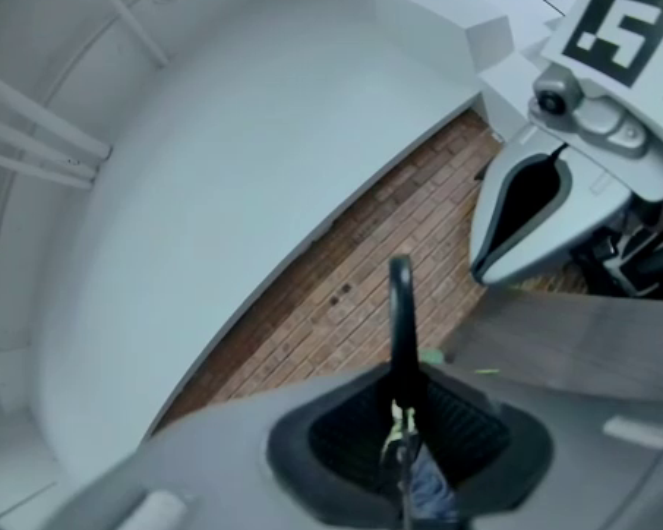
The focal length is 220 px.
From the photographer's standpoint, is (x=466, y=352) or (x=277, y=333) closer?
(x=466, y=352)

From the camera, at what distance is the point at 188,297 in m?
0.882

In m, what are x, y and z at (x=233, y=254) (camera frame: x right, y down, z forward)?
(-0.374, -0.040, 0.849)

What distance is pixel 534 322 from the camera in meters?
0.420

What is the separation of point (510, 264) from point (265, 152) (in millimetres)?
947

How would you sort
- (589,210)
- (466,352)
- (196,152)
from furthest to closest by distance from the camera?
(196,152) > (466,352) > (589,210)

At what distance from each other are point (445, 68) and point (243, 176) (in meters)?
1.046

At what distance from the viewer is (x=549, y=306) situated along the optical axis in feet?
1.326

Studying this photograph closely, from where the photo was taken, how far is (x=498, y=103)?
66.8 cm

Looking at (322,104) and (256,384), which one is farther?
(256,384)

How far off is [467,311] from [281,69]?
4.636 ft

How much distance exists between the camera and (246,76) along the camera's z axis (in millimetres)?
903

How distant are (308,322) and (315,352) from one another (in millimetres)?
127

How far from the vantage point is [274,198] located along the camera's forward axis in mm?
829

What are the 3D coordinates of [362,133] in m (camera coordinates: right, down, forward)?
(0.099, -0.513, 0.782)

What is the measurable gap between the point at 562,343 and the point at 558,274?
0.736 m

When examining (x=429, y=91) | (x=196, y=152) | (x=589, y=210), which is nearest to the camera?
(x=589, y=210)

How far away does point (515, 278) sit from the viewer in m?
0.101

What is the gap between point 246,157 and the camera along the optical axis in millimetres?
862

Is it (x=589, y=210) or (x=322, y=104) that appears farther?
(x=322, y=104)

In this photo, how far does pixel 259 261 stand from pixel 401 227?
0.570 metres

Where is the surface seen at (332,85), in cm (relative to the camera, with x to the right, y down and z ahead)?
(-3.6, -77.9, 81.9)

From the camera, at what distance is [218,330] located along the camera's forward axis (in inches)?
33.50
